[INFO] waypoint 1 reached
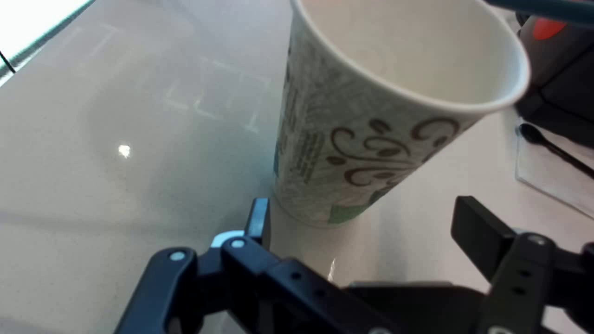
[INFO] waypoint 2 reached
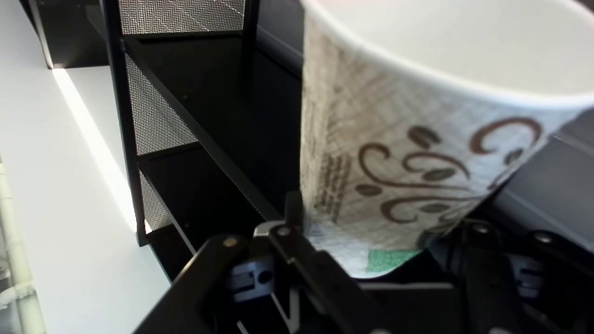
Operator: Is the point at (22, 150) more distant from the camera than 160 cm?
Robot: No.
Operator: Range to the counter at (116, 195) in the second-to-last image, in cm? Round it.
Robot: Along the camera's viewing axis, the counter at (116, 195) in the second-to-last image is 18 cm out.
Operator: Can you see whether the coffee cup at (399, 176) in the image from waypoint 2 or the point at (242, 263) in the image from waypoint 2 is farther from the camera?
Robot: Seen from the camera, of the coffee cup at (399, 176) in the image from waypoint 2 and the point at (242, 263) in the image from waypoint 2 the further one is the point at (242, 263) in the image from waypoint 2.
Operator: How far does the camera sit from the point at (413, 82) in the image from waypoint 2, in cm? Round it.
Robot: The distance between the lens and the point at (413, 82) in the image from waypoint 2 is 7 cm.
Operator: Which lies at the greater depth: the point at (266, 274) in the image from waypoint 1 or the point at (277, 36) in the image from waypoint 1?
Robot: Of the point at (266, 274) in the image from waypoint 1 and the point at (277, 36) in the image from waypoint 1, the one sitting further away is the point at (277, 36) in the image from waypoint 1.
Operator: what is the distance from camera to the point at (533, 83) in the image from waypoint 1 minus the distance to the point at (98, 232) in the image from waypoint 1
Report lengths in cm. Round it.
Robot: Along the optical axis, the point at (533, 83) in the image from waypoint 1 is offset behind the point at (98, 232) in the image from waypoint 1 by 13 cm.
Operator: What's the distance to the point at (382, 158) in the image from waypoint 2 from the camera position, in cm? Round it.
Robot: The distance between the lens and the point at (382, 158) in the image from waypoint 2 is 9 cm.
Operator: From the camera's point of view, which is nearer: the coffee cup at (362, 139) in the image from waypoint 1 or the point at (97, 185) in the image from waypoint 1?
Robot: Checking the coffee cup at (362, 139) in the image from waypoint 1 against the point at (97, 185) in the image from waypoint 1, the one with less depth is the coffee cup at (362, 139) in the image from waypoint 1.
